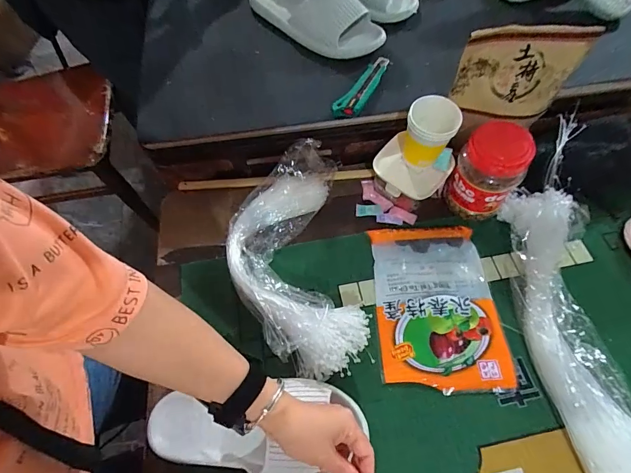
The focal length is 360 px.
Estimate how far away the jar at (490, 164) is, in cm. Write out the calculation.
Opposite edges: (513, 122), (465, 217)
Real span across the line of sight: about 16.5 cm
Apparent span = sqrt((513 - 465)^2 + (217 - 122)^2) = 106 px
Distance from the camera = focal length * real span / apparent span = 360 * 16.5 / 106 = 56.0 cm
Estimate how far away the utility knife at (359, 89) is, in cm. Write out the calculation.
Opposite edges: (389, 60), (335, 117)
Real span across the line of sight: about 13.0 cm
Apparent span = sqrt((389 - 335)^2 + (117 - 60)^2) = 79 px
Distance from the camera = focal length * real span / apparent span = 360 * 13.0 / 79 = 59.2 cm
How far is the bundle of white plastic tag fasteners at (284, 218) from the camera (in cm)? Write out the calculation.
Opposite edges: (298, 141), (348, 373)
Real span across the line of sight: about 35.6 cm
Apparent span = sqrt((348 - 298)^2 + (373 - 141)^2) = 237 px
Distance from the camera = focal length * real span / apparent span = 360 * 35.6 / 237 = 54.1 cm
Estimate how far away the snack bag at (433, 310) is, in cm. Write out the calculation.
Opposite edges: (445, 227), (445, 395)
Real span across the line of sight: about 24.7 cm
Apparent span = 395 - 227 = 168 px
Distance from the camera = focal length * real span / apparent span = 360 * 24.7 / 168 = 52.9 cm
